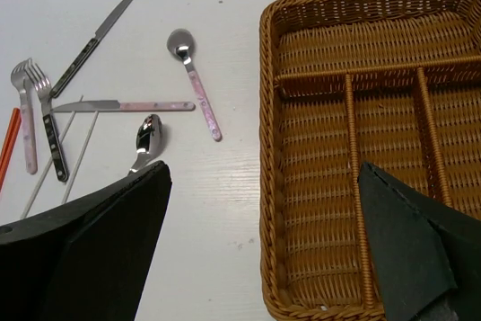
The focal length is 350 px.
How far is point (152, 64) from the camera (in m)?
0.546
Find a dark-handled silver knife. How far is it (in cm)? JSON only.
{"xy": [123, 4], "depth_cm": 59.9}
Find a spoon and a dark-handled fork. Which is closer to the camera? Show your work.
Spoon: pixel (149, 135), depth ≈ 47.2 cm
Dark-handled fork: pixel (41, 83), depth ≈ 56.4 cm
Compare the depths: 47.2 < 56.4
Closer: spoon
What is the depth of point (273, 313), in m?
0.343
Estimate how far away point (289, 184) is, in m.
0.435
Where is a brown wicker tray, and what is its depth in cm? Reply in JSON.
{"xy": [392, 74], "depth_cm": 42.0}
